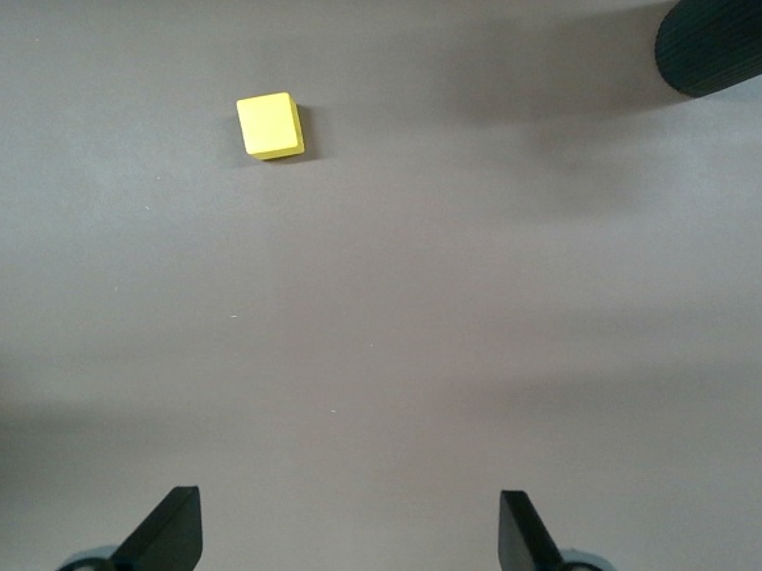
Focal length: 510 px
In the real world, how wide is the block?
5.6 centimeters
